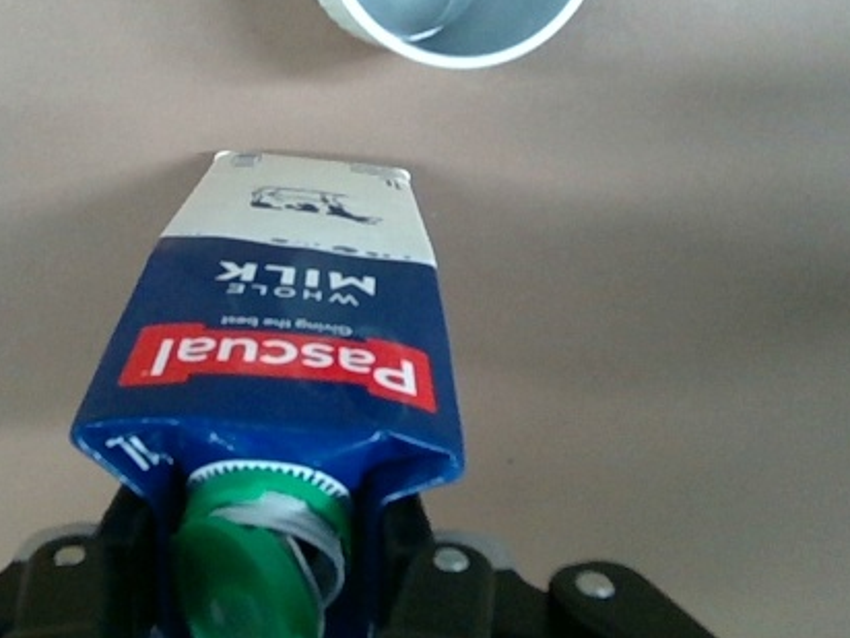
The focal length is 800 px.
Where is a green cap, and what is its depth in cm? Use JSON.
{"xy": [250, 608], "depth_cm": 12.6}
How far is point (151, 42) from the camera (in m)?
0.31
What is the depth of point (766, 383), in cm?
37.2
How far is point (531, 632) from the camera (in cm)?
10.8
